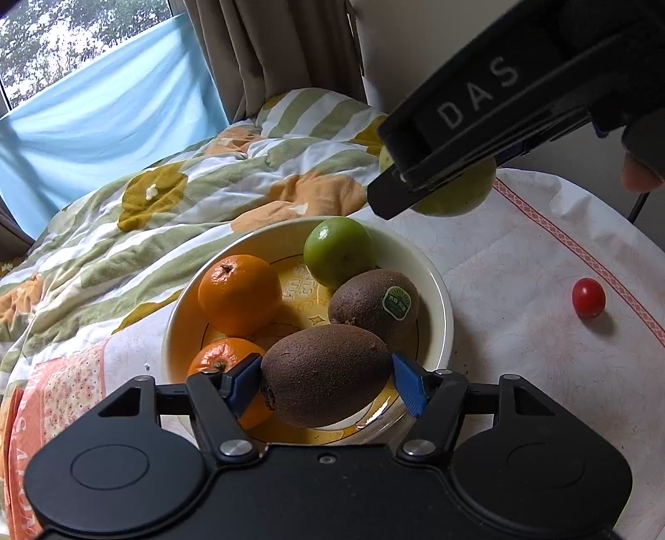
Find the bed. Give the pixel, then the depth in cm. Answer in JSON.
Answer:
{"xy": [136, 232], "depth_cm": 69.3}

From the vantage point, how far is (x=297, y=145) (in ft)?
2.43

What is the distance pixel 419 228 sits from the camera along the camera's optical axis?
0.927 ft

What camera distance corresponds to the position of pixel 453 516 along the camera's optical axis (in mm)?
41

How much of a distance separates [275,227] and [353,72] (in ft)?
4.00

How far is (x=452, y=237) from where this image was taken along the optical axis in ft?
0.88

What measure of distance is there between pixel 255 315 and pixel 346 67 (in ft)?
4.29

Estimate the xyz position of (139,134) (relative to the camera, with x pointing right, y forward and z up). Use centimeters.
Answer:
(-82.3, 105.1, 67.4)

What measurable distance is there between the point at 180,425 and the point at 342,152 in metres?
0.68

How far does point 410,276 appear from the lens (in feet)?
0.72

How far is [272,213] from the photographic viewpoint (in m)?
0.62

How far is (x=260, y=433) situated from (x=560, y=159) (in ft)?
2.87

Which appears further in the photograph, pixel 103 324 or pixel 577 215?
pixel 103 324

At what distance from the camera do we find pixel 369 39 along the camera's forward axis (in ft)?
3.11

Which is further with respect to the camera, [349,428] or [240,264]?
[240,264]

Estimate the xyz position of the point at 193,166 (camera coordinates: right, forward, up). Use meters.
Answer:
(-0.361, 0.738, 0.328)

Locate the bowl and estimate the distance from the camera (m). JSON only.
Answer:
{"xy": [440, 298], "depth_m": 0.188}

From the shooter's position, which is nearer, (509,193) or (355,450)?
(355,450)

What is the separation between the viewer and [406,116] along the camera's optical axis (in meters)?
0.06
